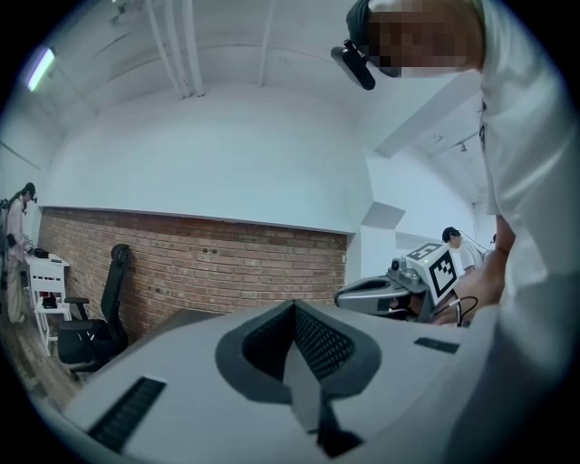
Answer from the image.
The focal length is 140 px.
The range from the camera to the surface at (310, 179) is 101 centimeters.
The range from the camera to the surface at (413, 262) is 17 centimeters.
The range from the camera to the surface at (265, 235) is 100 centimeters.
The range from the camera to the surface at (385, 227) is 103 centimeters.
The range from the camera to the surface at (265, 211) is 89 centimeters.
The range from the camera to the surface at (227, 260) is 92 centimeters.
